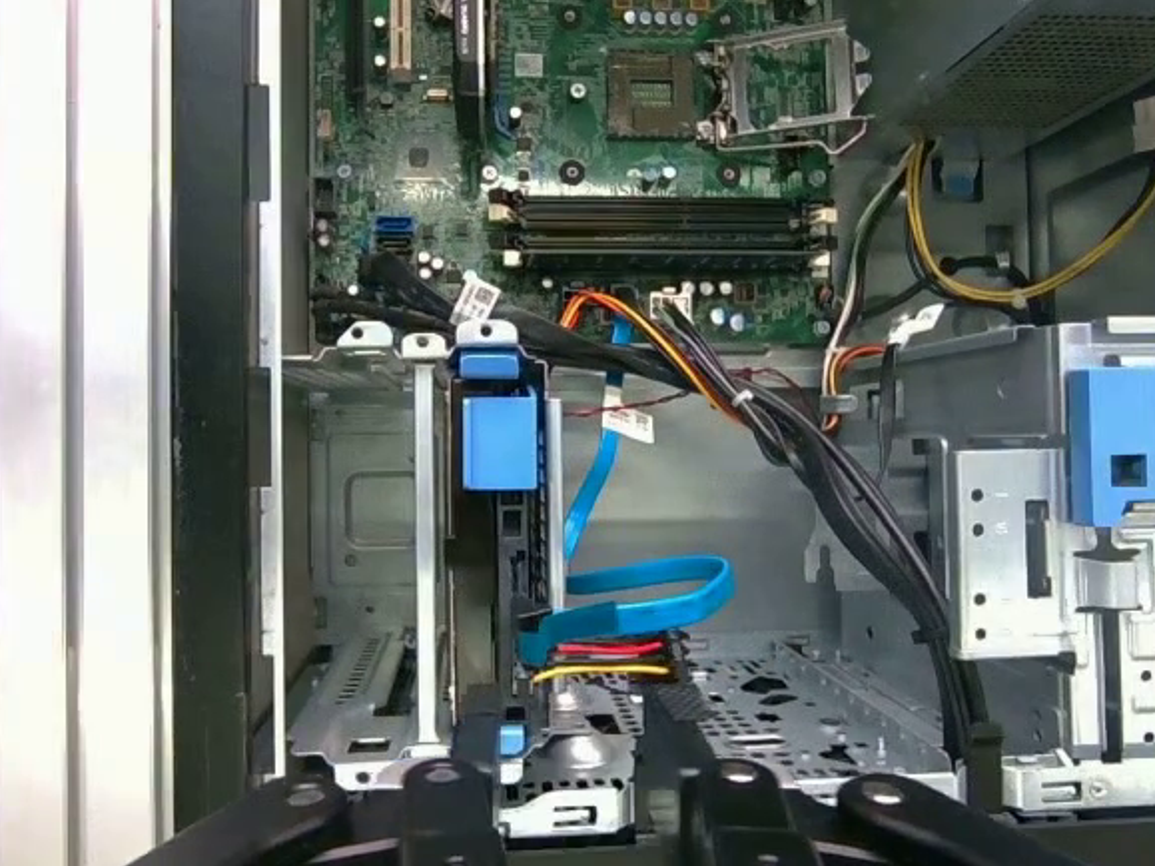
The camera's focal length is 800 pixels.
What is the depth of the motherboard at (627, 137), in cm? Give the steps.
True size: about 24.2 cm
Edge pixels: (314, 137), (842, 137)
Apparent size = 842 - 314 = 528 px
Depth = focal length * true size / apparent size = 800 * 24.2 / 528 = 36.7 cm
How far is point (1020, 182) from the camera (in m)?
0.395
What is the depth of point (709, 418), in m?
0.391
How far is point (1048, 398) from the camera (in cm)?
23.6
